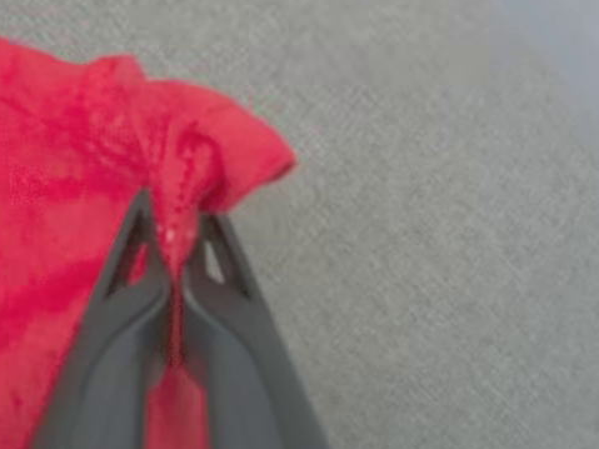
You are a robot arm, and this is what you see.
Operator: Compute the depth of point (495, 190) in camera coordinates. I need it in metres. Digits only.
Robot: 0.296
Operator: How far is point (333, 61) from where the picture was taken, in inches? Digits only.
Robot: 10.6
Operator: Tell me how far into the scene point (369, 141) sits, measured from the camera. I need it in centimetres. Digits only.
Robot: 27.0
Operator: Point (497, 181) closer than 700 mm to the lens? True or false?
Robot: true
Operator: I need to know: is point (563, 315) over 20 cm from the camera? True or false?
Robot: true
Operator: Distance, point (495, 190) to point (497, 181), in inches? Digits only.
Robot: 0.2
